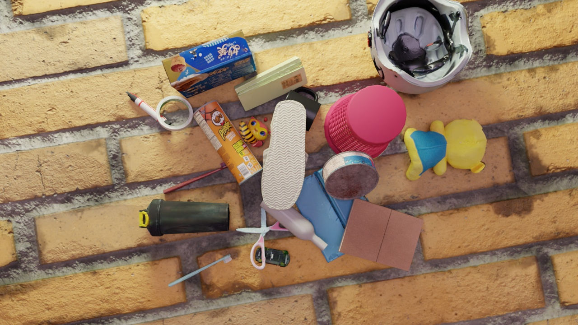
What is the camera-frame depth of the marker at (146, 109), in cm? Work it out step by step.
Edge pixels: (126, 92), (168, 125)
True span across the view: about 14.3 cm
Span in pixels = sqrt((168 - 126)^2 + (125 - 92)^2) = 53 px
Focal length: about 410 px
Distance = focal length * true span / span in pixels = 410 * 14.3 / 53 = 110.6 cm
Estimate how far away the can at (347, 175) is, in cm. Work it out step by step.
Edge pixels: (322, 176), (379, 176)
True span across the view: about 13.7 cm
Span in pixels = 379 - 322 = 57 px
Distance = focal length * true span / span in pixels = 410 * 13.7 / 57 = 98.5 cm
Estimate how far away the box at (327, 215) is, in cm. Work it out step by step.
Edge pixels: (303, 181), (343, 254)
True span across the view: about 21.5 cm
Span in pixels = sqrt((343 - 303)^2 + (254 - 181)^2) = 83 px
Distance = focal length * true span / span in pixels = 410 * 21.5 / 83 = 106.2 cm
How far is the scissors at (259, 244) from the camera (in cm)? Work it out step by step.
Edge pixels: (261, 208), (286, 265)
True span across the view: about 16.1 cm
Span in pixels = sqrt((286 - 261)^2 + (265 - 208)^2) = 62 px
Distance = focal length * true span / span in pixels = 410 * 16.1 / 62 = 106.5 cm
